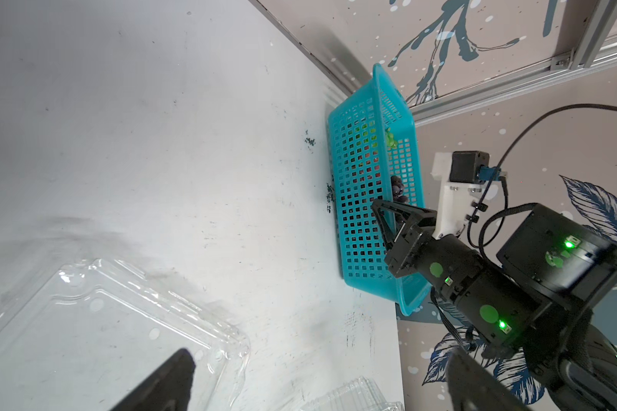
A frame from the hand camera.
the turquoise basket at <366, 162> lateral offset from jaws - Right 7.7 cm
hand lateral shift for the container at <93, 330> - Left 14.7 cm
forward reach from the gripper tips to the turquoise basket - 33.4 cm
forward gap from the jaw tips along the approach axis to the container at <93, 330> - 5.6 cm
